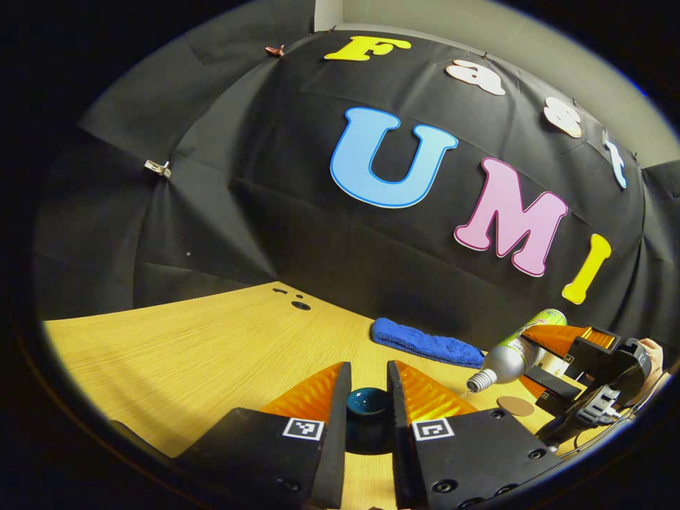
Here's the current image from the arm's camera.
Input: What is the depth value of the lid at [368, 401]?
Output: 0.099 m.
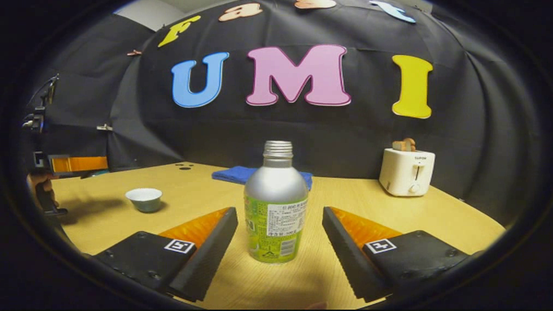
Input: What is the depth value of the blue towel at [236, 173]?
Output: 0.574 m.
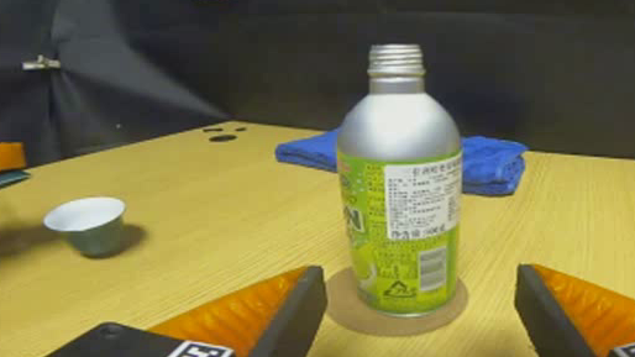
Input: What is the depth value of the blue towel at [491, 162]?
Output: 0.379 m.
